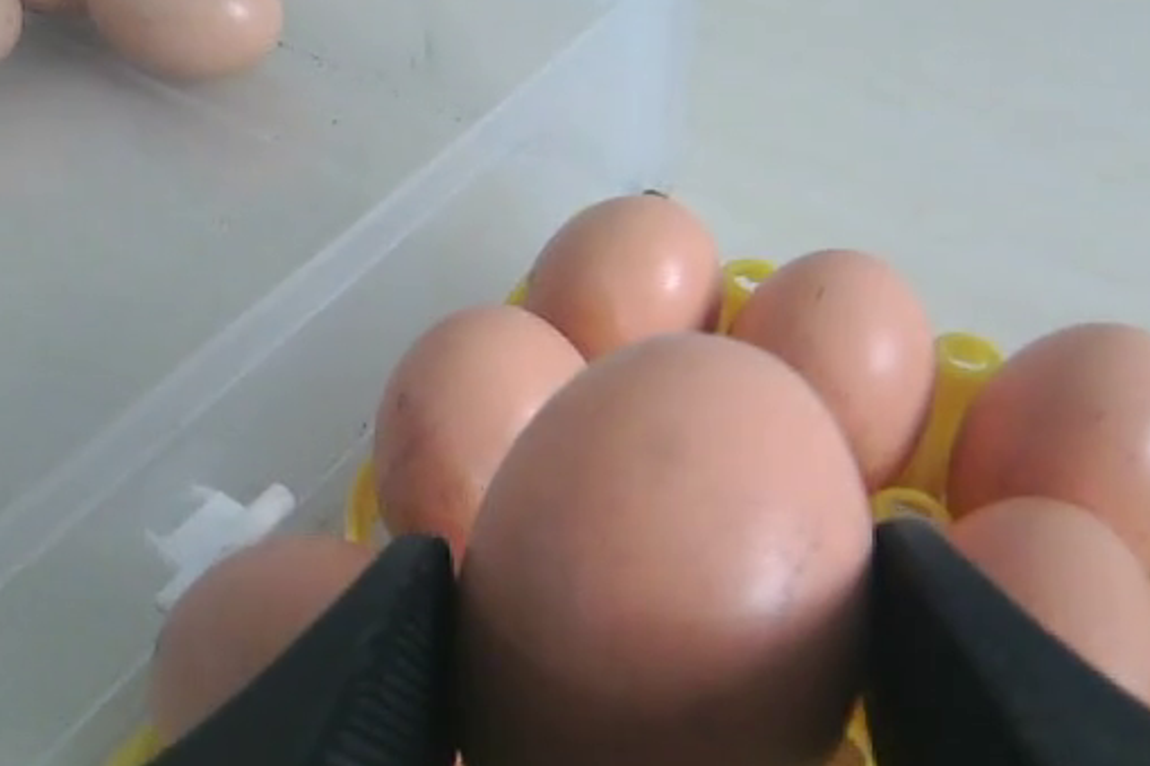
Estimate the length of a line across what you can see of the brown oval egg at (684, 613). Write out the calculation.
Actual size ≈ 3.7 cm
Edges: (462, 599), (861, 625)
Apparent size = √((861 - 462)² + (625 - 599)²) = 400 px
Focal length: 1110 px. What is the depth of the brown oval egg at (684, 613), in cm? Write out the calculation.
Depth = focal length · actual size / apparent size = 1110 · 3.7 / 400 = 10.3 cm
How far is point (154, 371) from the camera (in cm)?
26.8
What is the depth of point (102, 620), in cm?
19.0
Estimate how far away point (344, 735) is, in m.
0.081
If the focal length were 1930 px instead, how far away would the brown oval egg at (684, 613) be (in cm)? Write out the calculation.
Depth = focal length · actual size / apparent size = 1930 · 3.7 / 400 = 17.9 cm
